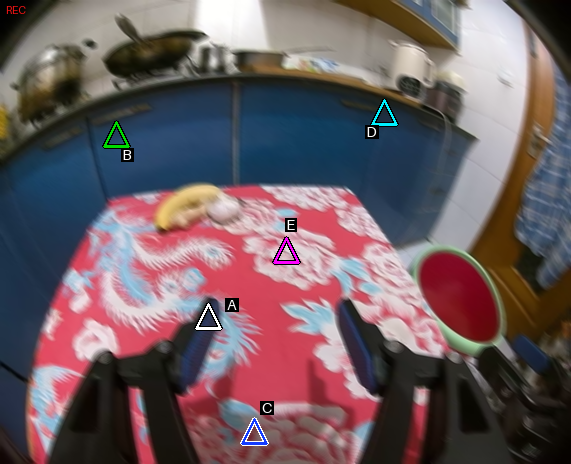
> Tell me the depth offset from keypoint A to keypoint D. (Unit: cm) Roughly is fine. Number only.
47
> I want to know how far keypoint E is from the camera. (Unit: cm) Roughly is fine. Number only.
32
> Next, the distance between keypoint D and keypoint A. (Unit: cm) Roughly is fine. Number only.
76
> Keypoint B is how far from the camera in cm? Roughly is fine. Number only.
38
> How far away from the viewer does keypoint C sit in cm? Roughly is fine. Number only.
14
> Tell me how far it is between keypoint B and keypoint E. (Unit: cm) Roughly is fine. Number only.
50
